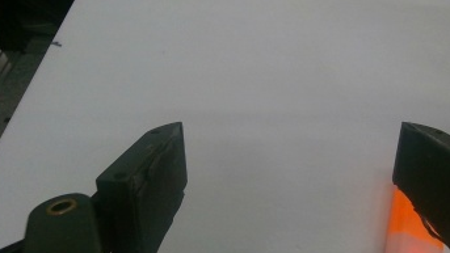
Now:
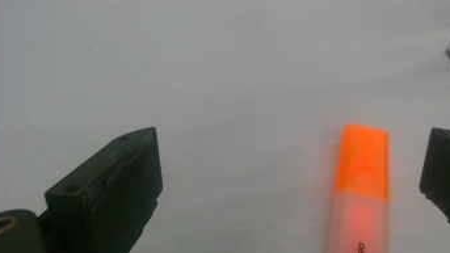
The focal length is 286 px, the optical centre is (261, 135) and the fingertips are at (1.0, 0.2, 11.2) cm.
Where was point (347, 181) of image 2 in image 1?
[403, 223]
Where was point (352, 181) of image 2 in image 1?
[408, 224]
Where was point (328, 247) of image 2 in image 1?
out of view
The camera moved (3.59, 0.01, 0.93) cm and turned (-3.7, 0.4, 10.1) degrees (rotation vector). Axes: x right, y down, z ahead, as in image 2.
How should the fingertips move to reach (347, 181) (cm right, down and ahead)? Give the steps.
In image 1: (403, 223)
Lens distortion: small
Without the rotation = (403, 223) rotated by (3.7, -0.4, -10.1) degrees = (410, 178)
Shift in x = 410 - 347 = 63 px
Pixels from centre = 410 - 261 = 149 px
Depth = (focal length * move right - pixels from centre * move ahead) / shift = (286 * 3.59 - 149 * 0.93) / 63 = (1026.74 - 138.57) / 63 = 888.17 / 63 = 14.1 cm
Right of the camera = (x - centre x) * depth / focal length = (347 - 261) * 14.1 / 286 = 4.2 cm
Down from the camera = (y - centre y) * depth / focal length = (181 - 135) * 14.1 / 286 = 2.3 cm
From the fingertips = (right, down, depth) - fingertips = (4.2, 2.3, 14.1) - (1.0, 0.2, 11.2) = (3.2, 2.1, 2.9) cm
Is that point where the fingertips would close? no
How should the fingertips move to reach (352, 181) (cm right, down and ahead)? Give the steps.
In image 1: (408, 224)
Lens distortion: small
Without the rotation = (408, 224) rotated by (3.7, -0.4, -10.1) degrees = (415, 178)
Shift in x = 415 - 352 = 63 px
Pixels from centre = 415 - 261 = 154 px
Depth = (focal length * move right - pixels from centre * move ahead) / shift = (286 * 3.59 - 154 * 0.93) / 63 = (1026.74 - 143.22) / 63 = 883.52 / 63 = 14.0 cm
Right of the camera = (x - centre x) * depth / focal length = (352 - 261) * 14.0 / 286 = 4.5 cm
Down from the camera = (y - centre y) * depth / focal length = (181 - 135) * 14.0 / 286 = 2.3 cm
From the fingertips = (right, down, depth) - fingertips = (4.5, 2.3, 14.0) - (1.0, 0.2, 11.2) = (3.5, 2.1, 2.8) cm
Is that point where the fingertips would close? no
